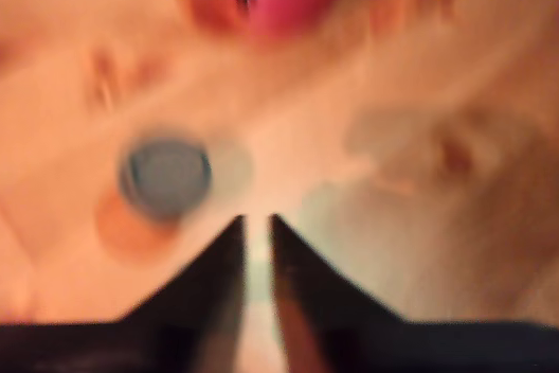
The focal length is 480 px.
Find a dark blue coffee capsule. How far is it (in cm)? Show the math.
Position in the image: (164, 177)
Edge pixels: (119, 175), (210, 183)
Span in the image = √((210 - 119)² + (183 - 175)²) = 91 px
Physical span ≈ 4.2 cm
Distance = focal length × physical span / span in the image = 480 × 4.2 / 91 = 22.2 cm
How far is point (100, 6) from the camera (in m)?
0.266
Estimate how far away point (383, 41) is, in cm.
28.3
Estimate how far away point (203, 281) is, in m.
0.091
